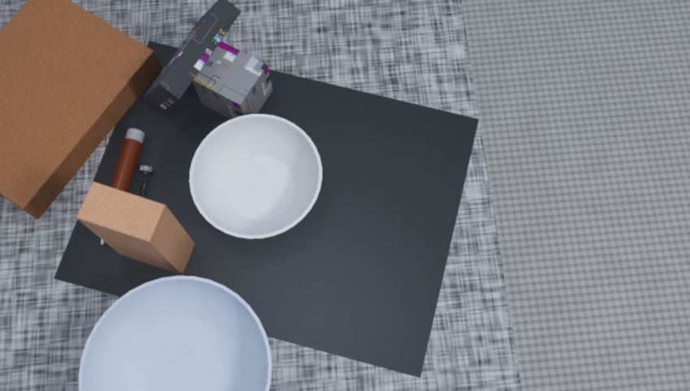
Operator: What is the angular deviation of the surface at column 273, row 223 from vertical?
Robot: about 48 degrees
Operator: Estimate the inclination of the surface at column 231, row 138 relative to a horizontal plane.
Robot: about 59 degrees
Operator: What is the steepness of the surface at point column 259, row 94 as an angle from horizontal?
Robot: about 90 degrees
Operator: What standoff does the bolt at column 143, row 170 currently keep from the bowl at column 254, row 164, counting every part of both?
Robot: about 5.3cm
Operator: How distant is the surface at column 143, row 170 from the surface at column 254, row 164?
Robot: about 10.8cm
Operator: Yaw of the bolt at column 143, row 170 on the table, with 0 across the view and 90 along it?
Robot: about 86 degrees
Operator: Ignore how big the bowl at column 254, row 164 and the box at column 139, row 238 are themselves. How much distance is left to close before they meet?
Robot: about 2.1cm
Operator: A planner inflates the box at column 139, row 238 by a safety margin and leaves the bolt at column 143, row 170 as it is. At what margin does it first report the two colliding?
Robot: about 1.2cm
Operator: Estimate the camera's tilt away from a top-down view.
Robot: about 19 degrees
